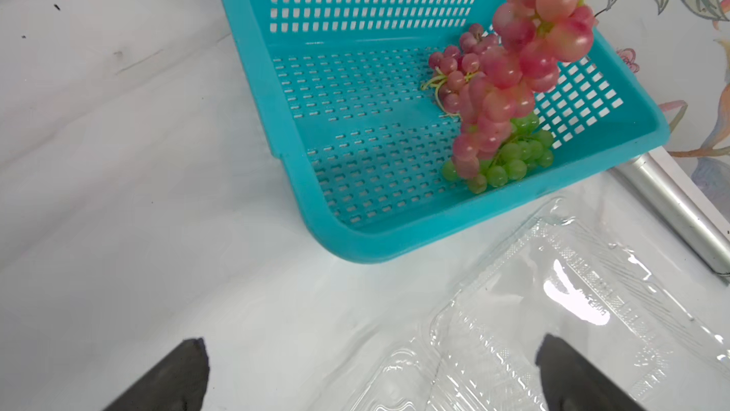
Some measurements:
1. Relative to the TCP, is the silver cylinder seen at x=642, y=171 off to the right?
yes
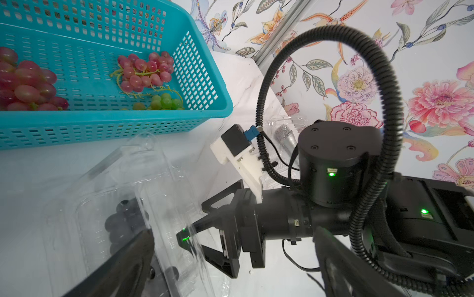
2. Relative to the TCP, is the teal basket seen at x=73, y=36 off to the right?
no
